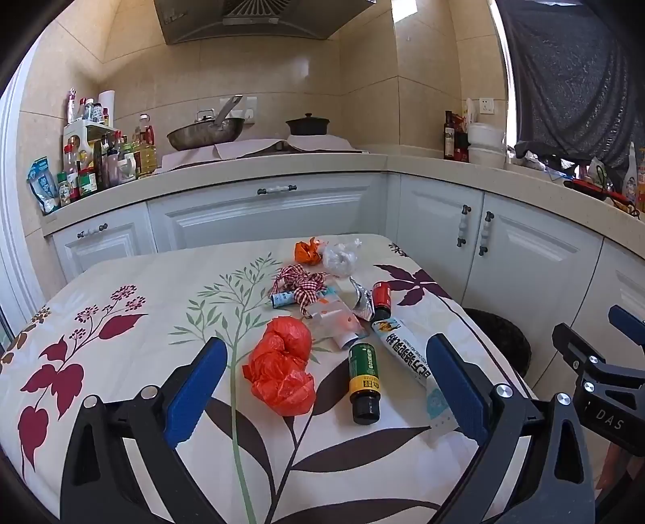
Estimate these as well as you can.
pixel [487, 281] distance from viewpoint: 0.560 m
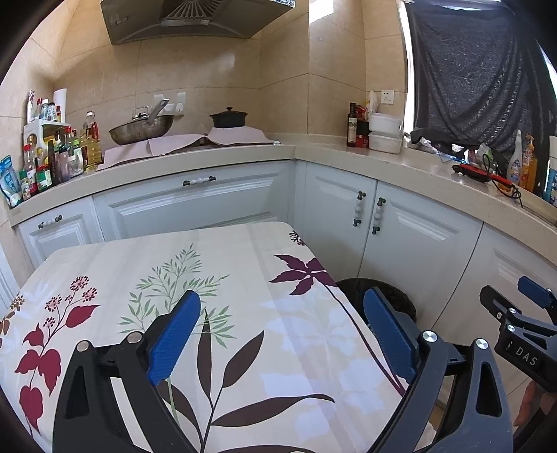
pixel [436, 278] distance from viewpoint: 0.471 m
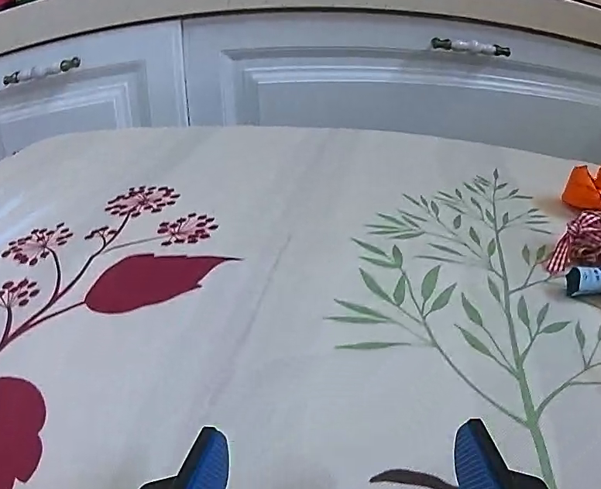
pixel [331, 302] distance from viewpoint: 0.226 m
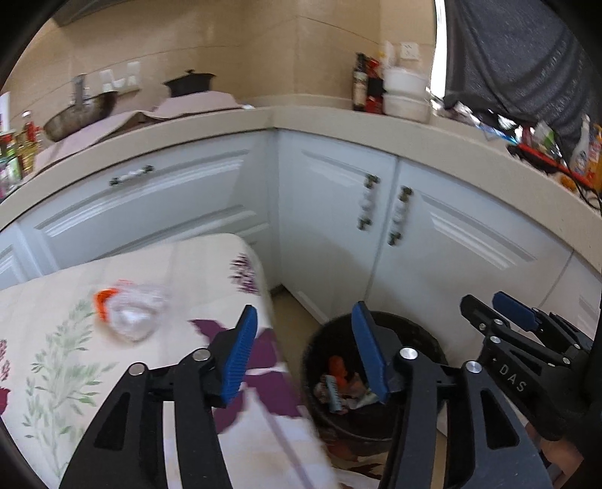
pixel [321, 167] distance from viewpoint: 0.526 m
